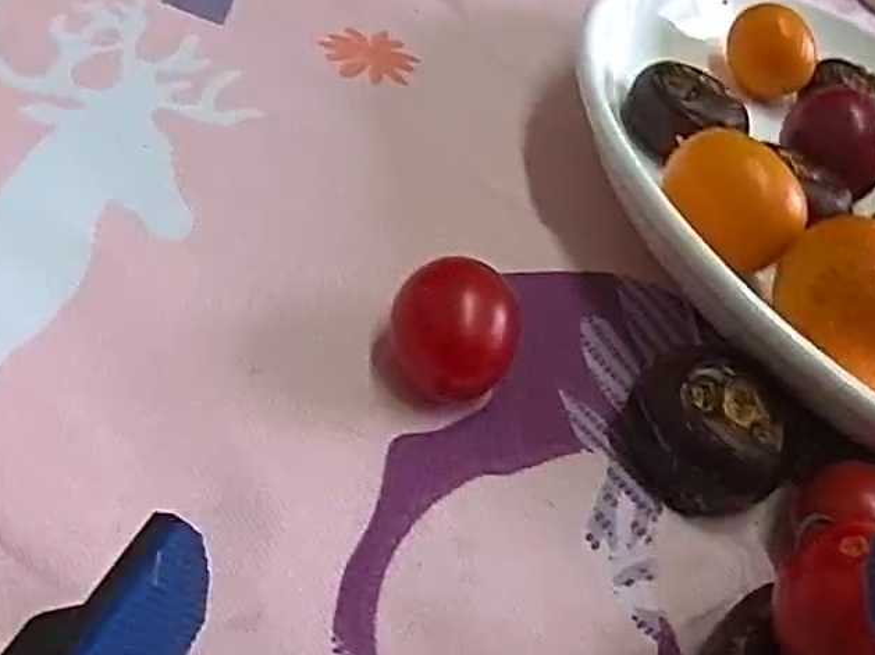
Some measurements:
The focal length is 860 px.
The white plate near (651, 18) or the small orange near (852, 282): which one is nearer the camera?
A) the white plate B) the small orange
B
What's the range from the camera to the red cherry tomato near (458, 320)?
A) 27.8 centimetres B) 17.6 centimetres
B
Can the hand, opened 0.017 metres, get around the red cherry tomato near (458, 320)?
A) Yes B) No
B
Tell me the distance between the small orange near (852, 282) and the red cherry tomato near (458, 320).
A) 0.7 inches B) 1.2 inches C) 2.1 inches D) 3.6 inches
D
